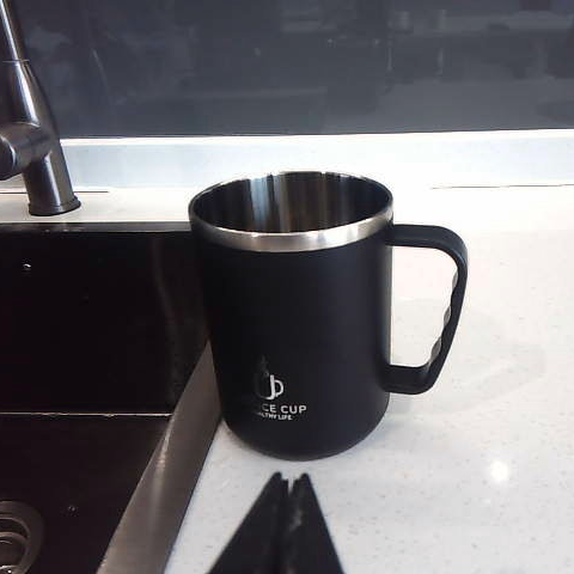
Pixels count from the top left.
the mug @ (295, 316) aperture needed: 11cm.
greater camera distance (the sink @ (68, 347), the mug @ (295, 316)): The sink.
